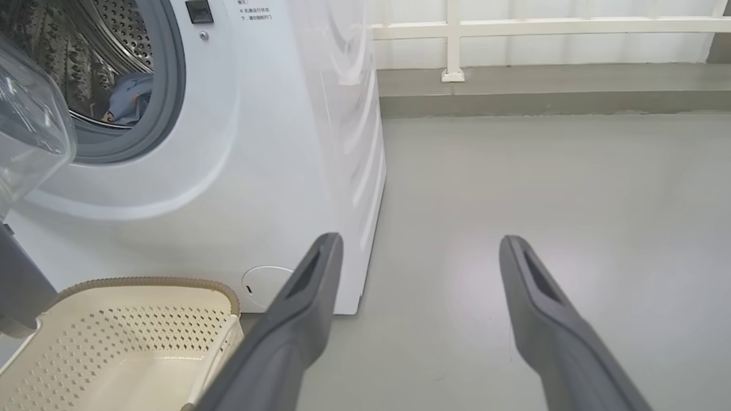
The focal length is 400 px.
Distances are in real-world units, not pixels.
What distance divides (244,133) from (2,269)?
23.0cm

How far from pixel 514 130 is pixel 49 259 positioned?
1.001 m

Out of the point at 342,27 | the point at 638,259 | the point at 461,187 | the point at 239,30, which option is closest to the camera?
the point at 239,30

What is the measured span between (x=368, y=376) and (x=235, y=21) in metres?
0.447

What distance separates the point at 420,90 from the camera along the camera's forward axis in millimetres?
1117

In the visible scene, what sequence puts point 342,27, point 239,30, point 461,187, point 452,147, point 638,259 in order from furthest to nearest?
1. point 452,147
2. point 461,187
3. point 638,259
4. point 342,27
5. point 239,30

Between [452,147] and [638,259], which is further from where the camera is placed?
[452,147]

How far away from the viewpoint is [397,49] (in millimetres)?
1179

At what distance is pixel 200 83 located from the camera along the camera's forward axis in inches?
16.77

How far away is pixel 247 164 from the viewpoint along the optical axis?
45.7cm

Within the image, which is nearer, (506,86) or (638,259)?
(638,259)

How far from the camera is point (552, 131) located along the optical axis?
1.004 meters

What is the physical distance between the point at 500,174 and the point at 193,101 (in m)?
0.665

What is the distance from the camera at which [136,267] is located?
1.956ft

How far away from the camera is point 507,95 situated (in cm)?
105.8

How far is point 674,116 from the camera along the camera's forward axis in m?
0.987

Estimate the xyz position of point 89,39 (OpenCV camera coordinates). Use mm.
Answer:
(-466, -282, 687)

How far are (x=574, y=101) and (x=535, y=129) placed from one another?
0.147 meters

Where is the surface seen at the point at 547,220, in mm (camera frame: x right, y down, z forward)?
(350, 30, 730)

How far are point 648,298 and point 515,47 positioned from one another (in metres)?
0.880

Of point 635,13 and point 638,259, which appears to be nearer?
point 638,259

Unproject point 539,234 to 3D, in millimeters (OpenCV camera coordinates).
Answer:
(320, 54, 701)

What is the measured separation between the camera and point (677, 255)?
60.8 centimetres
